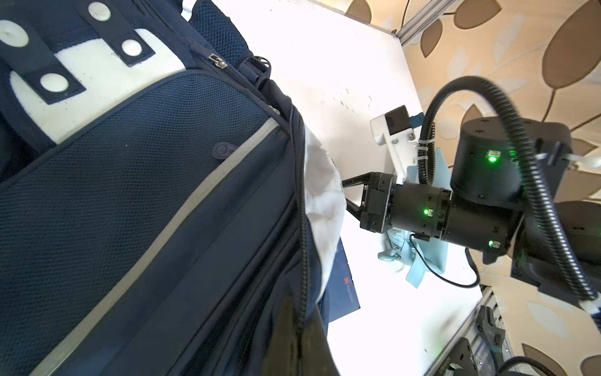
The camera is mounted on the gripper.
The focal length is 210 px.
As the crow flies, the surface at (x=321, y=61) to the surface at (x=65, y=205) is forty-two centimetres.
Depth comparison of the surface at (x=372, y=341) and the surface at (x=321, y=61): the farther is the surface at (x=321, y=61).
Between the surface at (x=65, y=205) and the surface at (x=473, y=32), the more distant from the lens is the surface at (x=473, y=32).
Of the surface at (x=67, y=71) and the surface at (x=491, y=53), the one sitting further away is the surface at (x=491, y=53).
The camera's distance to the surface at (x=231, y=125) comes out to eighteen centimetres.
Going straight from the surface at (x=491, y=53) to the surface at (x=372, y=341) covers sixty-seven centimetres.
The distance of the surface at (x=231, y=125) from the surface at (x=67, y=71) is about eleven centimetres.
